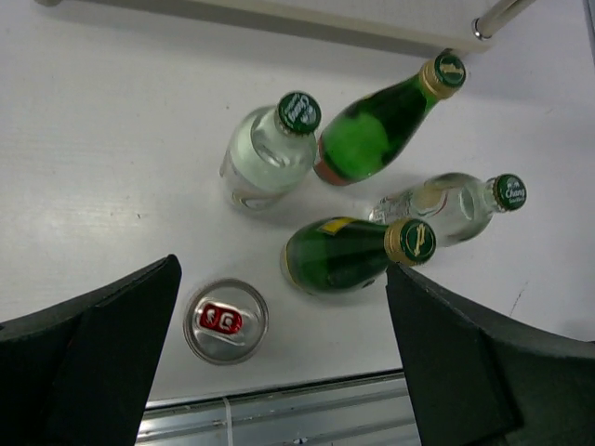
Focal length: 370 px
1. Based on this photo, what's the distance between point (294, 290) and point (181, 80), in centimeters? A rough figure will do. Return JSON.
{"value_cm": 24}
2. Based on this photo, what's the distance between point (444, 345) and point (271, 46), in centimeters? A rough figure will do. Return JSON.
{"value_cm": 39}
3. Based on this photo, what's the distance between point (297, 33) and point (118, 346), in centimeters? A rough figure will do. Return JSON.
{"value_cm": 41}
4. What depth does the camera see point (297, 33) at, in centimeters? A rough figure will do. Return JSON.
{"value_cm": 42}
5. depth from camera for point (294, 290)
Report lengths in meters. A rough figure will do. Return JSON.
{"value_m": 0.37}
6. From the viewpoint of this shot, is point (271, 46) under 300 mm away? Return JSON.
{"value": false}
